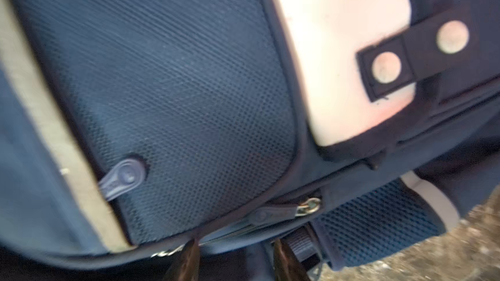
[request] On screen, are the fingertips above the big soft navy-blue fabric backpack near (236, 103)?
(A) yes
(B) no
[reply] (B)
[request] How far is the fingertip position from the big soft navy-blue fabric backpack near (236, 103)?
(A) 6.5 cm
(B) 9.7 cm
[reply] (A)
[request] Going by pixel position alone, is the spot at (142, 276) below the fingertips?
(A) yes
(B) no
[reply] (A)
